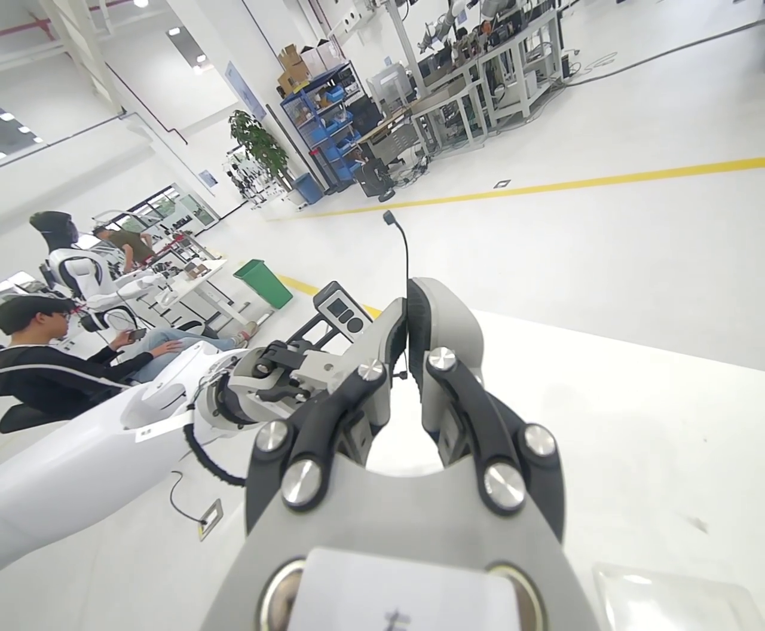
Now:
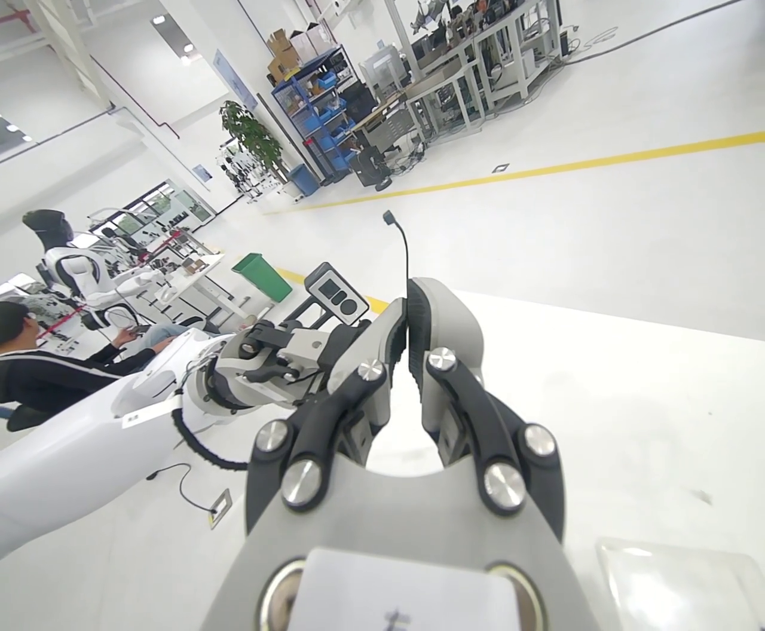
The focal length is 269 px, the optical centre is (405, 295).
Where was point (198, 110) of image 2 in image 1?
[207, 118]
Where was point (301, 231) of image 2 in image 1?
[303, 238]
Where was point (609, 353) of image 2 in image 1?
[608, 376]
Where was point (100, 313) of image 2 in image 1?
[100, 315]
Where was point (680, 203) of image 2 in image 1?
[678, 224]
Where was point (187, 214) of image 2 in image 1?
[191, 218]
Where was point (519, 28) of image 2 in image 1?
[522, 50]
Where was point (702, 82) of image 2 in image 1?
[699, 107]
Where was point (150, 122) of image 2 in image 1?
[160, 127]
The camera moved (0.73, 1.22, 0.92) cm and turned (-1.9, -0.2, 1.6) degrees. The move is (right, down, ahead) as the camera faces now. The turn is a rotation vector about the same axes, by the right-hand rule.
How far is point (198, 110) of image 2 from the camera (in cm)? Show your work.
Match in image 1: (207, 118)
Lens distortion: small
With the camera's turn undone = (207, 118) rotated by (1.9, 0.2, -1.6) degrees = (199, 111)
Parallax in x = 199 - 198 = 1 px, too small to triangulate
Depth by eye ~ 520.8 cm
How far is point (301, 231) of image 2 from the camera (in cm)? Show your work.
Match in image 1: (303, 238)
Lens distortion: small
With the camera's turn undone = (303, 238) rotated by (1.9, 0.2, -1.6) degrees = (302, 232)
Parallax in x = 302 - 301 = 1 px, too small to triangulate
Depth by eye ~ 384.3 cm
